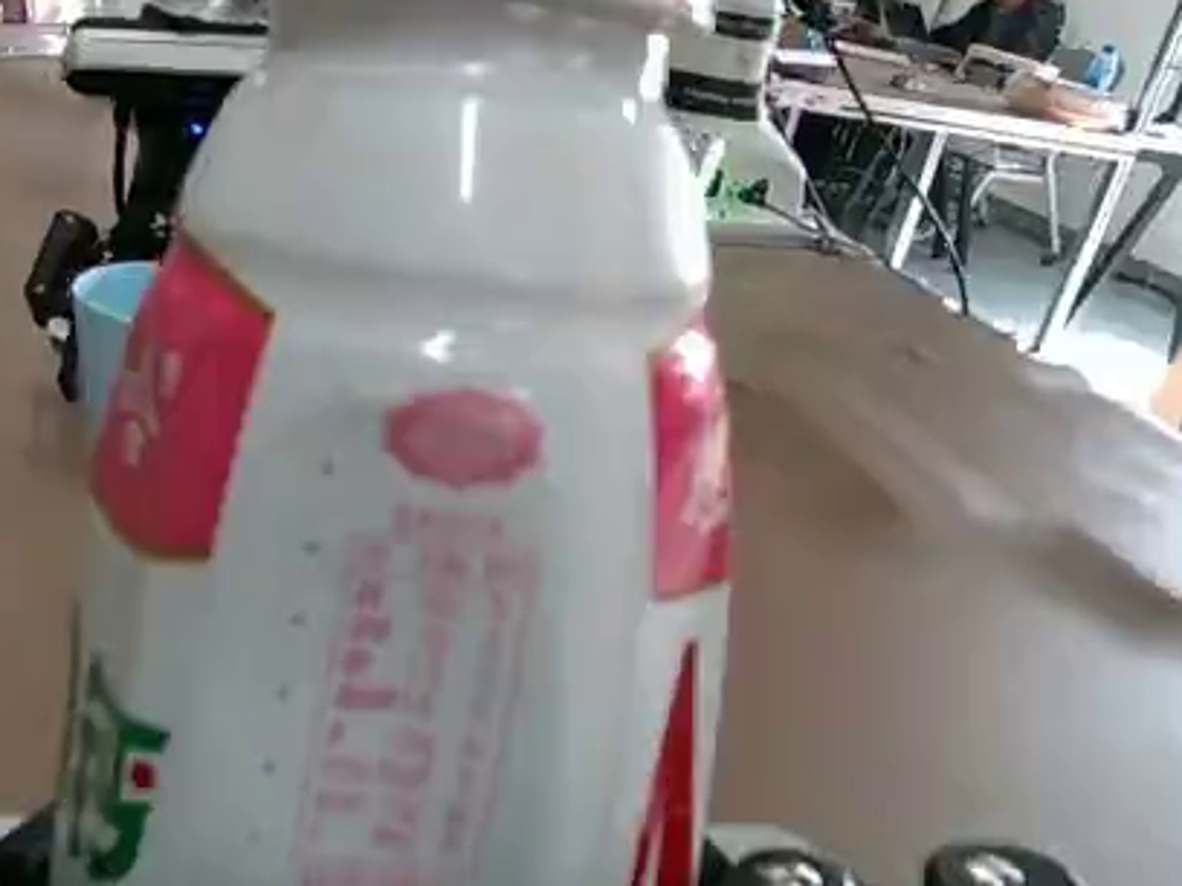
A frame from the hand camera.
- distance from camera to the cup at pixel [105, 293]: 50.3 cm
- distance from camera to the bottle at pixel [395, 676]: 8.7 cm
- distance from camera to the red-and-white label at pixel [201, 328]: 8.8 cm
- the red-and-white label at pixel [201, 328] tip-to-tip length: 2.4 cm
